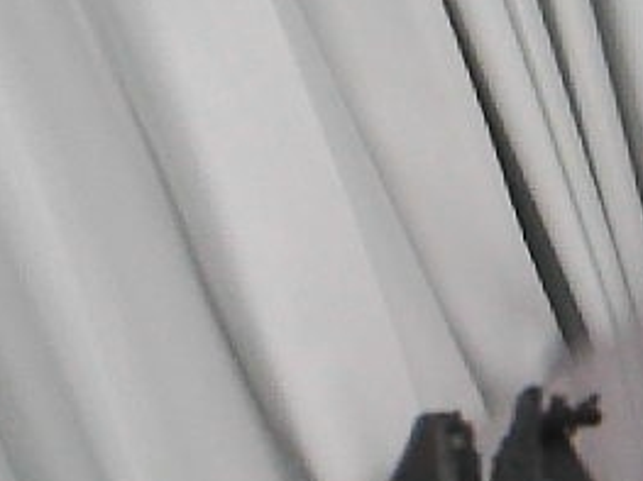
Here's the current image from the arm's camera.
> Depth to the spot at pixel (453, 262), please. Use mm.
840 millimeters
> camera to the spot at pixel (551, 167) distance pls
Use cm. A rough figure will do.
84 centimeters
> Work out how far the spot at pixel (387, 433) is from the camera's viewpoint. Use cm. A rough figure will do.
78 centimeters
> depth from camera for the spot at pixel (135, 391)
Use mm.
686 millimeters
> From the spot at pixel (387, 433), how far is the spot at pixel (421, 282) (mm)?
98 millimeters
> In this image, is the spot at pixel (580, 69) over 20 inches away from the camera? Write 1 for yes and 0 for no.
1
